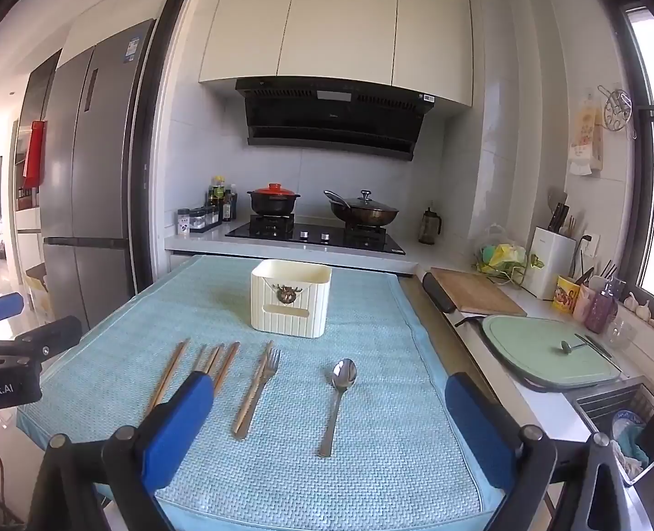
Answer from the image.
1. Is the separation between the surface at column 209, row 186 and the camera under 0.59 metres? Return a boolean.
false
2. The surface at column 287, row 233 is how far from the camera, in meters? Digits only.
1.25
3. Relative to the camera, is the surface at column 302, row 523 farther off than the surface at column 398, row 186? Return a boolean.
false
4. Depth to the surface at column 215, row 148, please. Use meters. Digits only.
1.40
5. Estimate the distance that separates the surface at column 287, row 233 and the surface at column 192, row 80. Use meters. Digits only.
0.88
